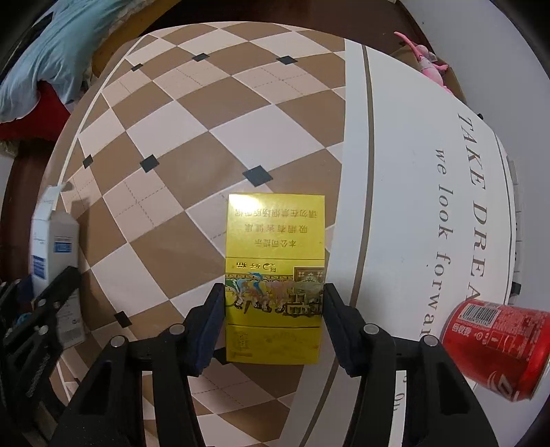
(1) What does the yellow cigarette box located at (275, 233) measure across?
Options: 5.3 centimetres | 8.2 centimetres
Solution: 5.3 centimetres
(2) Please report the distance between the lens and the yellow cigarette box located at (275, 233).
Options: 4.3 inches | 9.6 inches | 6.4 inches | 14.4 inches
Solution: 4.3 inches
